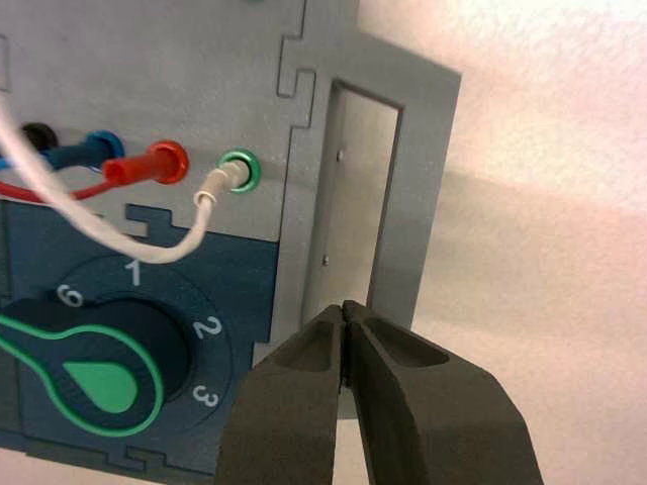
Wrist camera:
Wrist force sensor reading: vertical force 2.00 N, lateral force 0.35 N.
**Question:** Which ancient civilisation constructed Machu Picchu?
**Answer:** The Inca civilisation

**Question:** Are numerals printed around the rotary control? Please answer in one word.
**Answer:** Yes

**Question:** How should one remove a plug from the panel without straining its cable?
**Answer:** Grip the plug body, not the cable.

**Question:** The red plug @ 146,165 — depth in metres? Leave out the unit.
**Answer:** 0.118

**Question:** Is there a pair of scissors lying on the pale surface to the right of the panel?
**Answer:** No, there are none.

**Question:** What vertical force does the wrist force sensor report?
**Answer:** The wrist force sensor reports a vertical force of 2.00 N.

